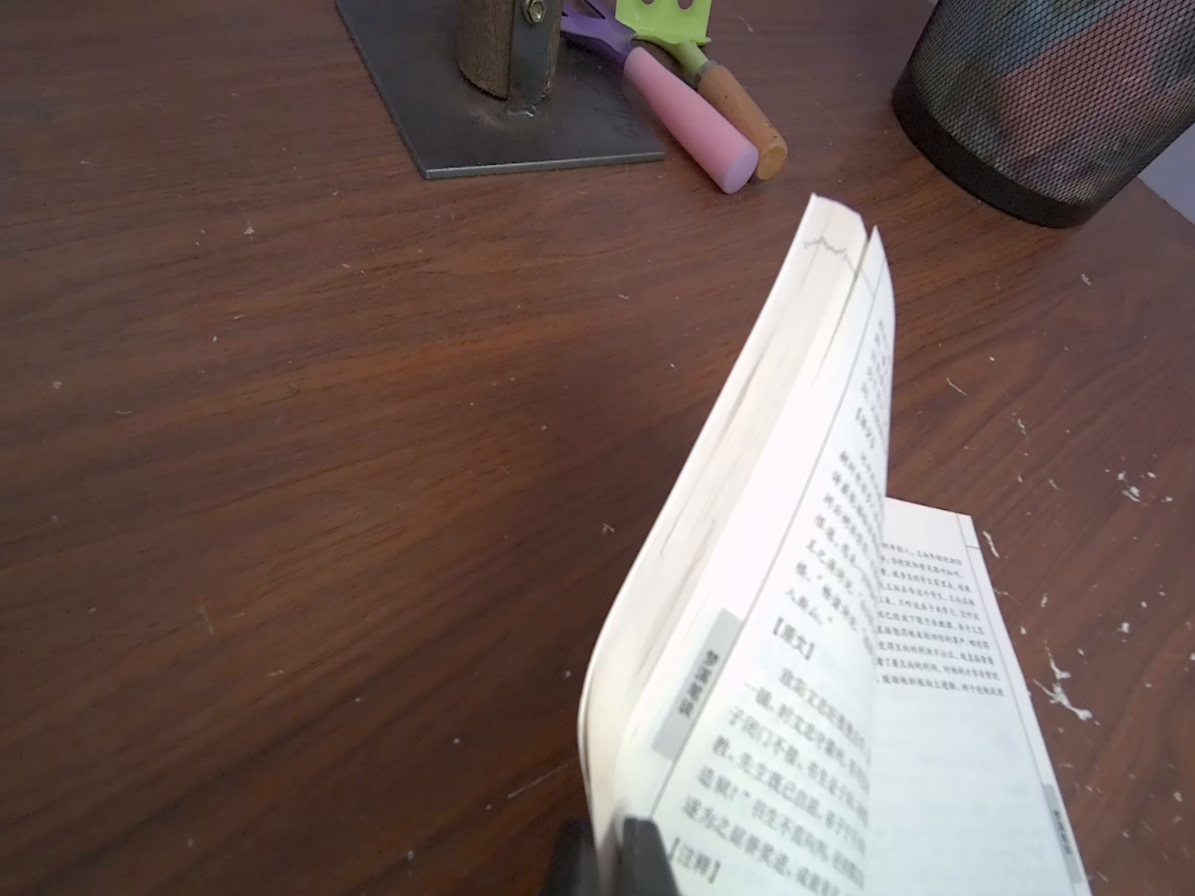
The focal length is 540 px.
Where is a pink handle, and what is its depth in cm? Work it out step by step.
Pixel: (719, 147)
Edge pixels: (633, 50), (748, 179)
Span in pixels = √((748 - 633)² + (179 - 50)²) = 173 px
Actual span ≈ 10.5 cm
Distance = focal length × actual span / span in pixels = 540 × 10.5 / 173 = 32.8 cm
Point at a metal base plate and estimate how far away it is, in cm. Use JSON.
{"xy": [460, 133], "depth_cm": 27.5}
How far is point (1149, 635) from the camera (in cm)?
24.6
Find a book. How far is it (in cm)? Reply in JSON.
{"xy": [810, 722], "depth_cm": 11.8}
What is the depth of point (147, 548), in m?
0.163
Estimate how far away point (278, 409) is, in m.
0.192
